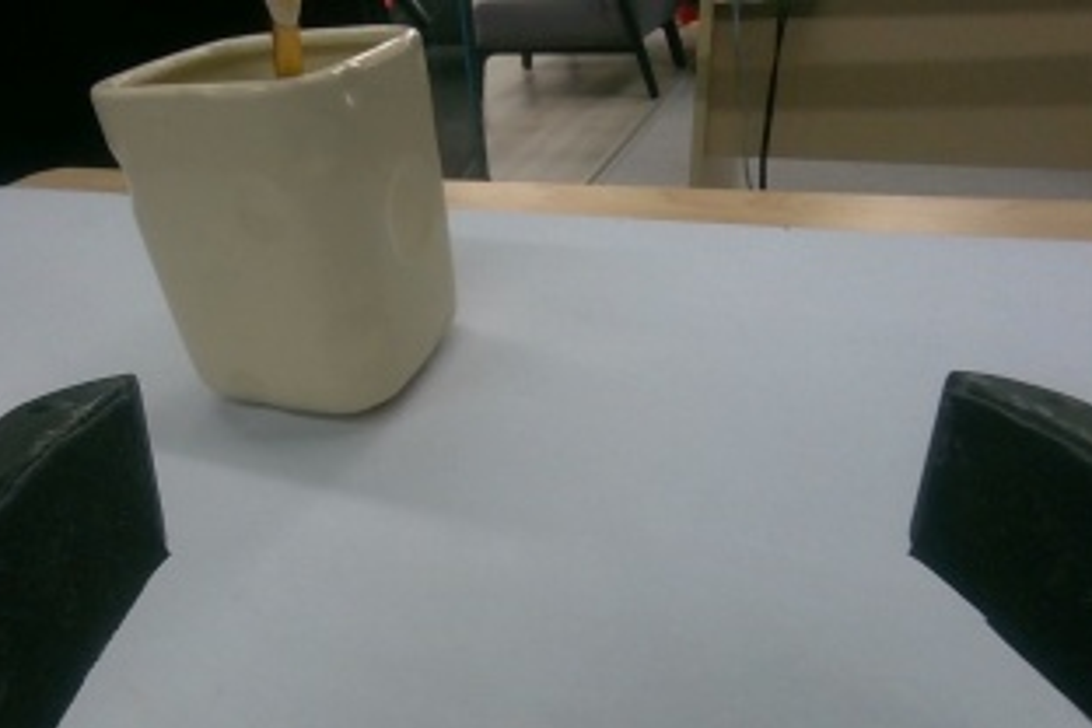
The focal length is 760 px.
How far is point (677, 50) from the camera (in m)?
3.494
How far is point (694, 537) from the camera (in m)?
0.197
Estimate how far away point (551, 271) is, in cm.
33.6
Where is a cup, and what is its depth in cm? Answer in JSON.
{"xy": [292, 215], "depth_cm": 21.0}
